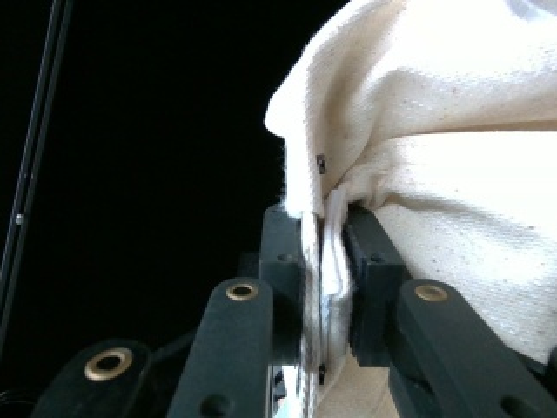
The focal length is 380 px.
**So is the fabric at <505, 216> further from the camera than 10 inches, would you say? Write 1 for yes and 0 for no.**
0

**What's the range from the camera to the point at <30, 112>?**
~35.6 inches.

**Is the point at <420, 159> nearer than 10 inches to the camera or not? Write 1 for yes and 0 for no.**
1

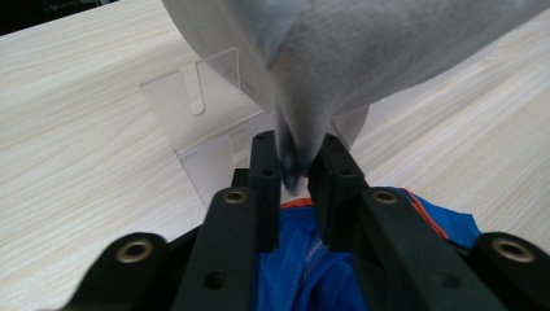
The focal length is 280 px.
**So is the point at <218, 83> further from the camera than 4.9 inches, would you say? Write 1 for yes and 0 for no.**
1

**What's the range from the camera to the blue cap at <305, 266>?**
~4.9 inches.

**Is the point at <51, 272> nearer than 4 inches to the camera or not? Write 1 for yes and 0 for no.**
0

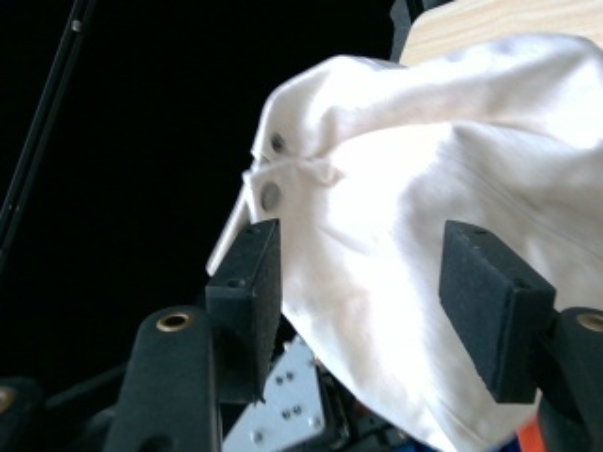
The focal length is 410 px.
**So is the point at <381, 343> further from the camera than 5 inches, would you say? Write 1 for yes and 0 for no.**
1

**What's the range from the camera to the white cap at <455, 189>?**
~6.0 inches.

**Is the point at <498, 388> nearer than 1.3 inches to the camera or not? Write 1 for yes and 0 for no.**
0

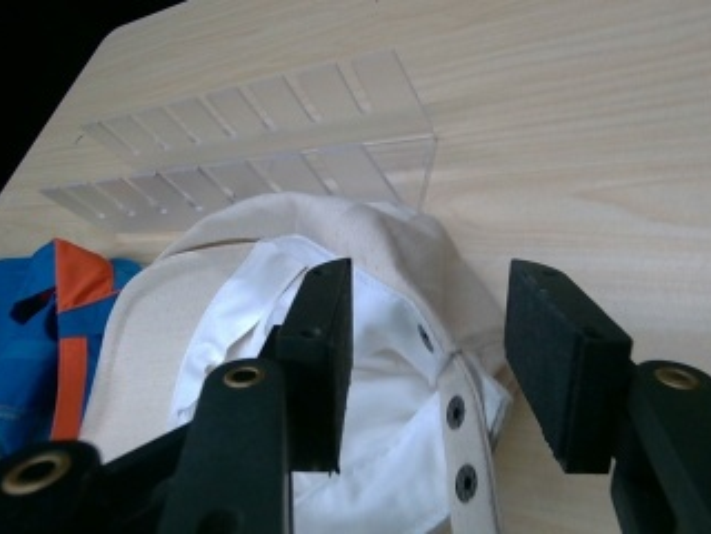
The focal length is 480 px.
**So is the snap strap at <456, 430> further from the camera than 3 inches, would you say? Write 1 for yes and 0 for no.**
1

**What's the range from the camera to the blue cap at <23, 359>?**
~13.2 inches.

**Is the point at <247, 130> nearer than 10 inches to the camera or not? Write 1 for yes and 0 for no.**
0

